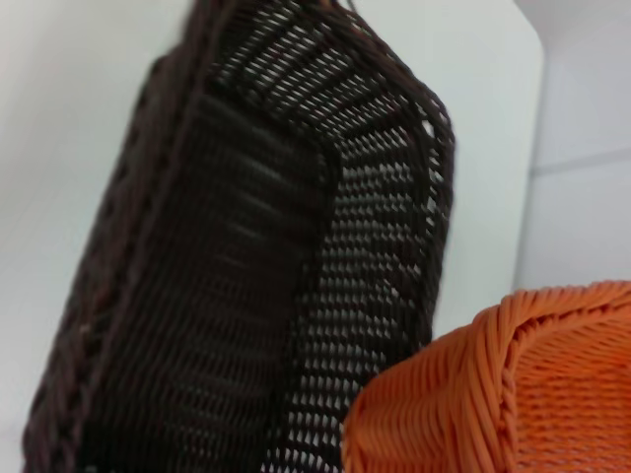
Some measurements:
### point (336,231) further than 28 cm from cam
Yes

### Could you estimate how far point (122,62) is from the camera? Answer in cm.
34.4 cm or so.

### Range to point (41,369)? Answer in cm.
Approximately 29.5 cm.

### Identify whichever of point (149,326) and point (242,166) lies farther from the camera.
Probably point (242,166).

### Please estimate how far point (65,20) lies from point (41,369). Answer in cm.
Somewhere around 18.4 cm.

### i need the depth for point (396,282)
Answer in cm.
It's roughly 36.0 cm from the lens.

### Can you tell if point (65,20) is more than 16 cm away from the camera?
Yes

